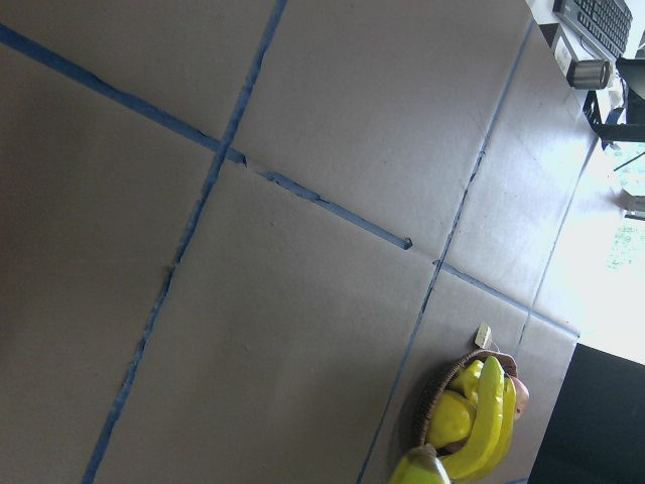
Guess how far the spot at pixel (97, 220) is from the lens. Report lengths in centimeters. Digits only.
33.6
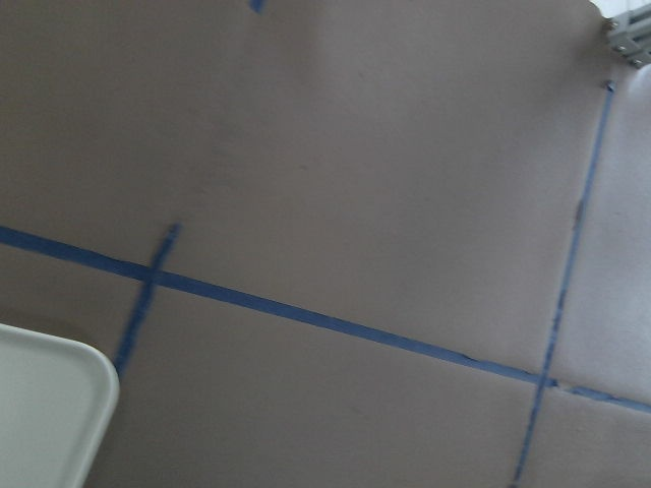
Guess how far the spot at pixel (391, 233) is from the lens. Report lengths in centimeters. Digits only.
40.1
